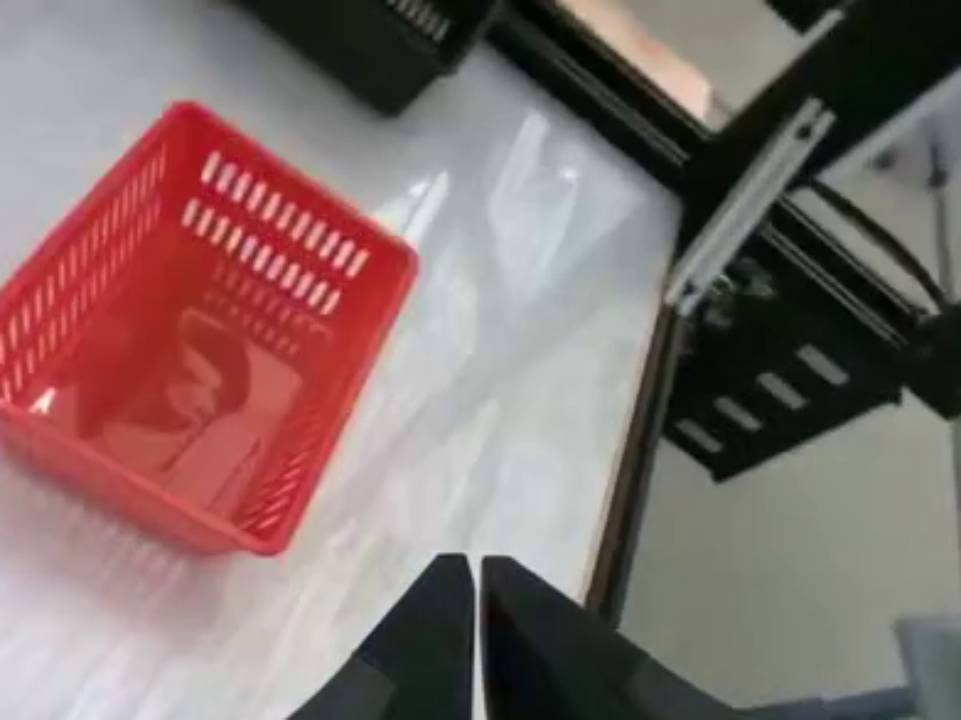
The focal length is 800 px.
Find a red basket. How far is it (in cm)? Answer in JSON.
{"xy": [160, 360], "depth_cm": 32.0}
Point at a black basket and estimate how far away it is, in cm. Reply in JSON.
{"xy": [384, 45], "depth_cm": 41.1}
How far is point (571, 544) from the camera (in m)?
0.389
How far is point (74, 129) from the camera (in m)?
0.346
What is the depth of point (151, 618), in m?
0.279
